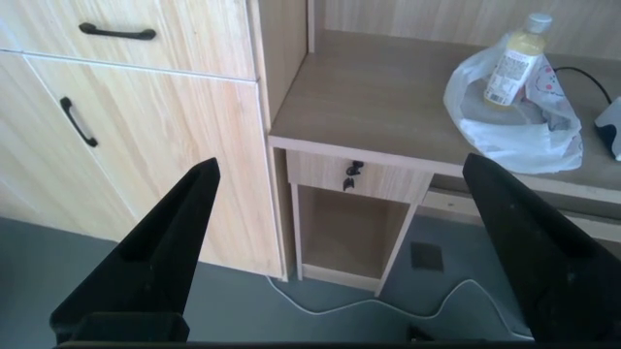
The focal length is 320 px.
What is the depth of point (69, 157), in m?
0.782
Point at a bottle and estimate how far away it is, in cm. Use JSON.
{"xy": [527, 40], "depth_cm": 56.6}
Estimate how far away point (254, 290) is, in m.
1.081
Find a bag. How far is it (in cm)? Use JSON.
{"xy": [527, 137], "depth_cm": 50.5}
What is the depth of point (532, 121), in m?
0.629
